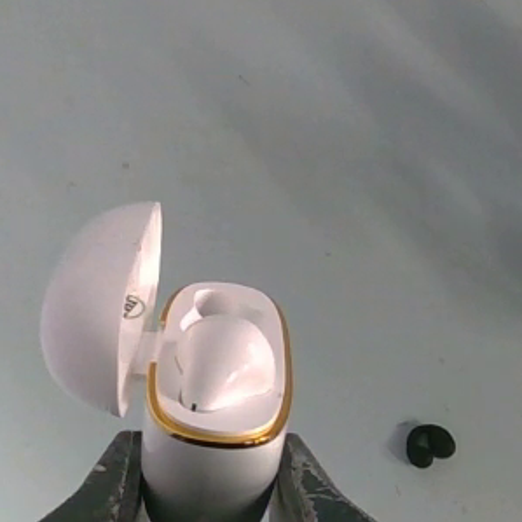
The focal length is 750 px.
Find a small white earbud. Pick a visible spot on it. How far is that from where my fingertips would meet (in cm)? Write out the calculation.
Where the fingertips would meet: pixel (217, 452), depth ≈ 14.9 cm
Small white earbud: pixel (227, 358), depth ≈ 11.1 cm
Forward = object depth - fingertip depth = 11.1 - 14.9 = -3.8 cm
Right of the fingertips ≈ 0.2 cm
Down from the fingertips ≈ -1.9 cm
Straight-line distance = √(forward² + right² + down²) = √((-3.8)² + 0.2² + (-1.9)²) = 4.3 cm
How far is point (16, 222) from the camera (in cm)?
39.9
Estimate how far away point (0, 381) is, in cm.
36.6
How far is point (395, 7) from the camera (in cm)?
53.4
